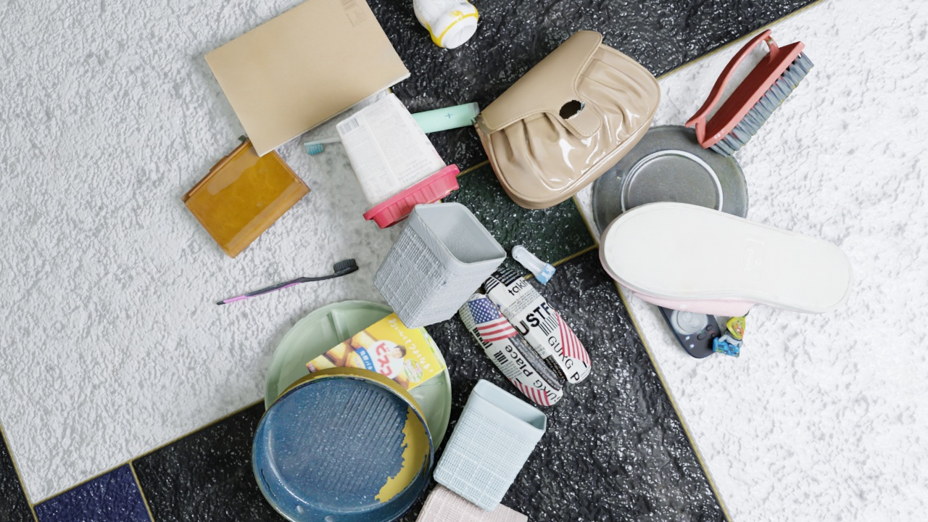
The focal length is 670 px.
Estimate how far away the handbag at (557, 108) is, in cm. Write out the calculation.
Edge pixels: (501, 184), (643, 66)
True size ≈ 20.9 cm
Apparent size = √((643 - 501)² + (184 - 66)²) = 185 px
Depth = focal length · true size / apparent size = 670 · 20.9 / 185 = 75.7 cm
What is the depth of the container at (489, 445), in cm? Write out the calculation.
Edge pixels: (516, 397), (460, 496)
True size ≈ 12.9 cm
Apparent size = √((516 - 460)² + (496 - 397)²) = 114 px
Depth = focal length · true size / apparent size = 670 · 12.9 / 114 = 75.8 cm
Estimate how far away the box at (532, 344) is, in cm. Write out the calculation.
Edge pixels: (486, 278), (579, 382)
True size ≈ 16.3 cm
Apparent size = √((579 - 486)² + (382 - 278)²) = 140 px
Depth = focal length · true size / apparent size = 670 · 16.3 / 140 = 78.0 cm
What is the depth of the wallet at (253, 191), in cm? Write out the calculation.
Edge pixels: (205, 229), (283, 159)
True size ≈ 13.0 cm
Apparent size = √((283 - 205)² + (229 - 159)²) = 105 px
Depth = focal length · true size / apparent size = 670 · 13.0 / 105 = 83.0 cm
